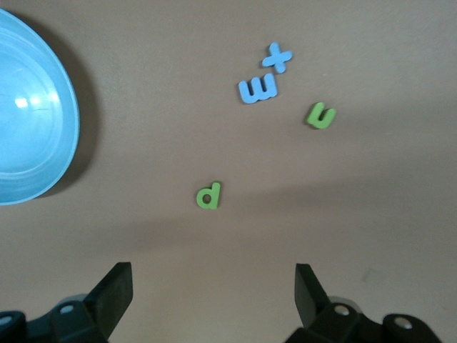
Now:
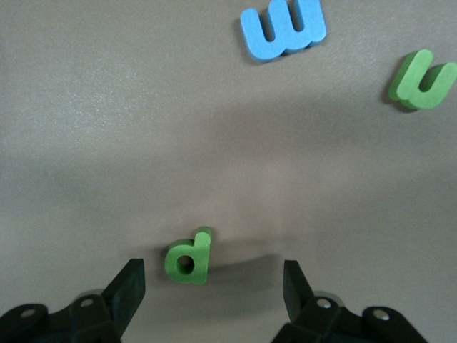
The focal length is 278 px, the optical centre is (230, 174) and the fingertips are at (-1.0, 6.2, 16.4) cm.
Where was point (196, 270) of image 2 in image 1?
[212, 201]
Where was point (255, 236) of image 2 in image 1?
[241, 187]
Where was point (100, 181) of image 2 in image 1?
[164, 156]
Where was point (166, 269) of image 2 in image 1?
[197, 200]
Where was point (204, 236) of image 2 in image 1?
[217, 185]
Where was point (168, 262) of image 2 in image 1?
[198, 197]
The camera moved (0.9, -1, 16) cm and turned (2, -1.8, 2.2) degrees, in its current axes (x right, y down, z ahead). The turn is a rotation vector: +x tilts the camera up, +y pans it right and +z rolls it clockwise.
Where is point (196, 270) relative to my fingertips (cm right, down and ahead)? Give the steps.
Match in image 1: (212, 201)
Lens distortion: small
Corrected for the turn = (212, 201) rotated by (-2, 1.8, -2.2) degrees = (222, 211)
Parallax in y = 211 − 270 = -59 px
Pixels from centre = 211 − 174 = 37 px
Depth = (focal length × move down − pixels from centre × move ahead) ÷ parallax = (278 × (-1) − 37 × 16) ÷ (-59) = (-278 − 592) ÷ (-59) = -870 ÷ (-59) = 14.7 cm
Right of the camera = (x − centre x) × depth ÷ focal length = (196 − 230) × 14.7 ÷ 278 = -1.8 cm
Down from the camera = (y − centre y) × depth ÷ focal length = (270 − 174) × 14.7 ÷ 278 = 5.1 cm
From the fingertips = (right, down, depth) − fingertips = (-1.8, 5.1, 14.7) − (-1.0, 6.2, 16.4) = (-0.8, -1.1, -1.7) cm
Between the fingers? maybe
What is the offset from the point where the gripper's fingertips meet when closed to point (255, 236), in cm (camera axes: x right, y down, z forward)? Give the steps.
Match in image 1: (241, 187)
Lens distortion: small
Corrected for the turn = (241, 187) rotated by (-2, 1.8, -2.2) degrees = (250, 196)
Parallax in y = 196 − 236 = -40 px
Pixels from centre = 196 − 174 = 22 px
Depth = (focal length × move down − pixels from centre × move ahead) ÷ parallax = (278 × (-1) − 22 × 16) ÷ (-40) = (-278 − 352) ÷ (-40) = -630 ÷ (-40) = 15.8 cm
Right of the camera = (x − centre x) × depth ÷ focal length = (255 − 230) × 15.8 ÷ 278 = 1.4 cm
Down from the camera = (y − centre y) × depth ÷ focal length = (236 − 174) × 15.8 ÷ 278 = 3.5 cm
From the fingertips = (right, down, depth) − fingertips = (1.4, 3.5, 15.8) − (-1.0, 6.2, 16.4) = (2.4, -2.7, -0.6) cm
Between the fingers? no
